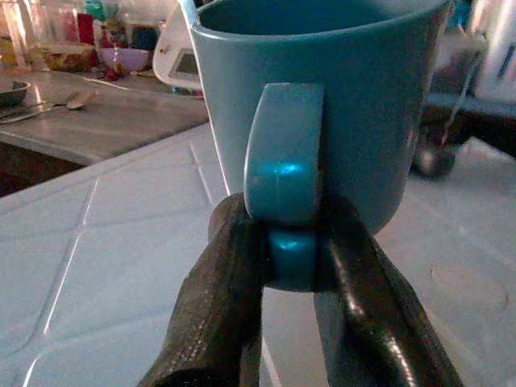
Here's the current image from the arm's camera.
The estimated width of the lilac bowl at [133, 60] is 0.07 metres.
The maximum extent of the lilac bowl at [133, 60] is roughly 0.13 metres.
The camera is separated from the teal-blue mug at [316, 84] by 0.09 metres.
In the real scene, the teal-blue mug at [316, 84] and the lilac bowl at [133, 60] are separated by 0.99 metres, point to point.
